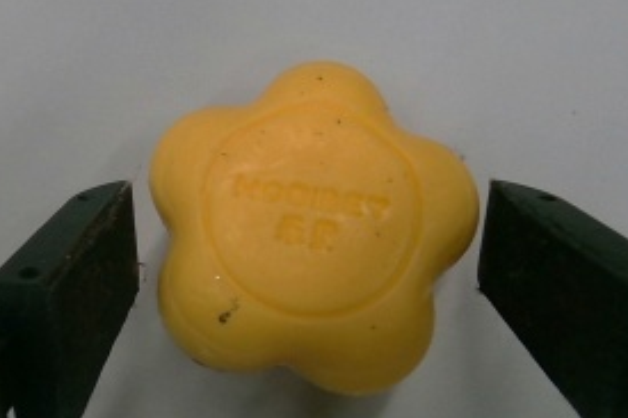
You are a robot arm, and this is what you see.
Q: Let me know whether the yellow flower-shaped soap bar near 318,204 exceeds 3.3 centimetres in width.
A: Yep
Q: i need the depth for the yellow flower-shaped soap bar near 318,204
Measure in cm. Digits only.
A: 8.8
